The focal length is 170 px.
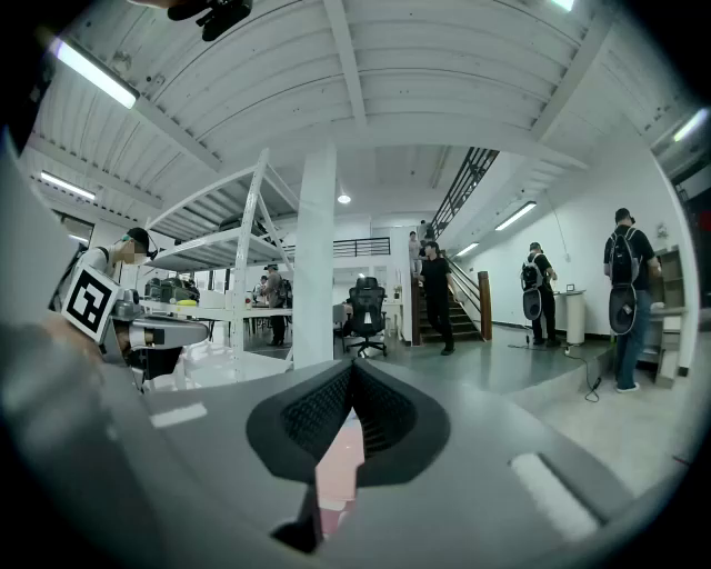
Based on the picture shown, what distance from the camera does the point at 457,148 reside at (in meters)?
4.086

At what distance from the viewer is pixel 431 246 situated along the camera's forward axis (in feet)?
8.028

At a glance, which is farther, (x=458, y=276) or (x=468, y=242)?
(x=468, y=242)

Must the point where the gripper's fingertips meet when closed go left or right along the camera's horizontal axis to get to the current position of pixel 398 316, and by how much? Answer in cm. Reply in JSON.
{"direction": "right", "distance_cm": 87.3}

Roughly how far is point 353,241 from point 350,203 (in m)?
1.620

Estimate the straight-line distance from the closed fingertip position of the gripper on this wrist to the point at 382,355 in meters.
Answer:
2.518

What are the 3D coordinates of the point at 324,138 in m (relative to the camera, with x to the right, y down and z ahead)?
(-0.297, -1.340, 1.338)

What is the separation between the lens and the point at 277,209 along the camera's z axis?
1.300 meters

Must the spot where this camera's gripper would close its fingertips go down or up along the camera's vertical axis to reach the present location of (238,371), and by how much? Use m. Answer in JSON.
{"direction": "down", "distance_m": 0.392}

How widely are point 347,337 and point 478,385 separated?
108.29 inches

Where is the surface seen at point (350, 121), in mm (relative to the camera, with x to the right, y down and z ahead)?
(-53, -1572, 1338)

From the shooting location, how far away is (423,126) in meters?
1.210

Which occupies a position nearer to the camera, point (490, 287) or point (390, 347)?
point (390, 347)

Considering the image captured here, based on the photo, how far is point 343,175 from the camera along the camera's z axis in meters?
5.333

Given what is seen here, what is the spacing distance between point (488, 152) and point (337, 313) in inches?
151.08

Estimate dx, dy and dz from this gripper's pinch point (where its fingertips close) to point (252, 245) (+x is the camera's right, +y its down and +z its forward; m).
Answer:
(-0.643, -0.254, 0.847)

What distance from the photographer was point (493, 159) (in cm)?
191.7

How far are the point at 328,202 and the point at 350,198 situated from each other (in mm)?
5972

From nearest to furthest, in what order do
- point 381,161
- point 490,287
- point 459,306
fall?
1. point 459,306
2. point 490,287
3. point 381,161

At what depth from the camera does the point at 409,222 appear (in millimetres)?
7153

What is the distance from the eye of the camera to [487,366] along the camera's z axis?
1530 mm

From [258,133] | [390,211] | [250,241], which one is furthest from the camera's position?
[390,211]

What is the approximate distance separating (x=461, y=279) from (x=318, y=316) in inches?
145.28

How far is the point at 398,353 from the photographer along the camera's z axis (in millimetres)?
2344

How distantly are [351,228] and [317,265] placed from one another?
657.4 cm

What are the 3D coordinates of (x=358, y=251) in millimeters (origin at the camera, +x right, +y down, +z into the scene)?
(111, -1094, 7233)
